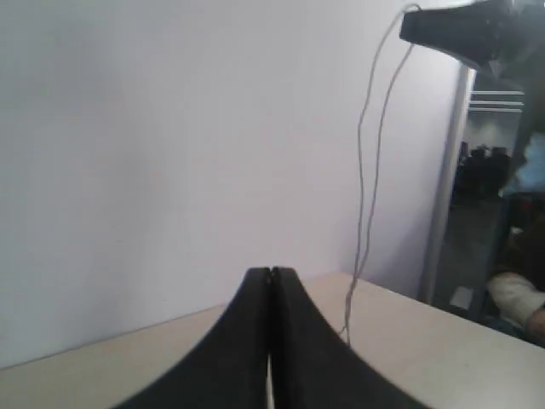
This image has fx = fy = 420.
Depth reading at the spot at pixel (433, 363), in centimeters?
71.7 centimeters
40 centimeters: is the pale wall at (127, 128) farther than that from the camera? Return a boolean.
true
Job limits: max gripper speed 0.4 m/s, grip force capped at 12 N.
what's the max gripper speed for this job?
0.4 m/s
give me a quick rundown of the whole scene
A mostly bare, light tan tabletop sits in front of a plain pale wall. A thin cord hangs in a loop from a dark gripper-like part at the upper right, with its lower end reaching down toward the table. A dark pointed shape pokes up from the bottom edge, and there's a blurry cluttered area at the far right.
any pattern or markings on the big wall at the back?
No, it looks plain and smooth with no visible pattern.
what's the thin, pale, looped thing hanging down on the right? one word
String
